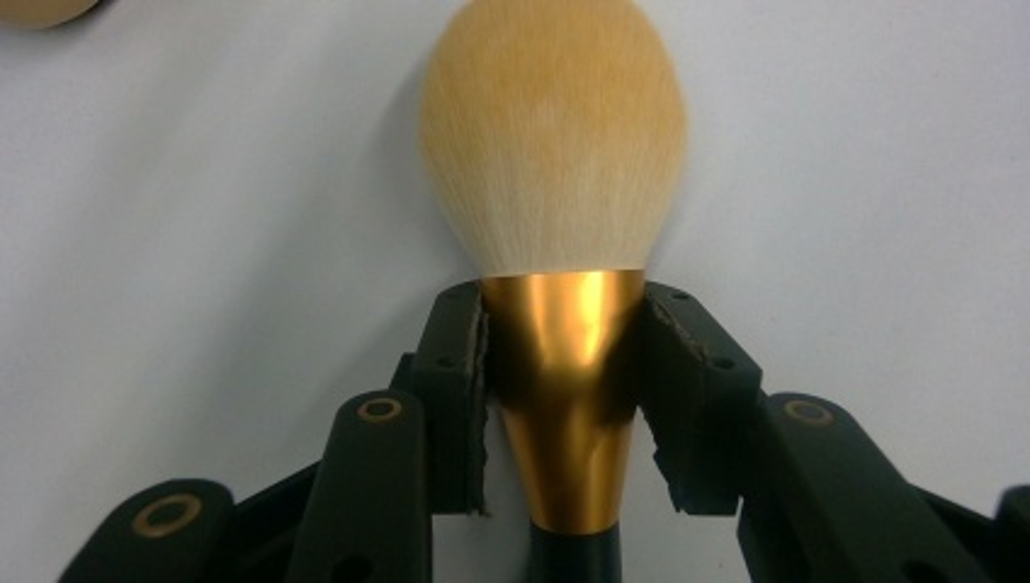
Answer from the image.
Need to know how long the gold ferrule is before moving on. Report lengths in centimeters.
Probably 4.1 centimeters.
Find the true width of the gold ferrule. Report lengths in centimeters.
2.1 centimeters, roughly.
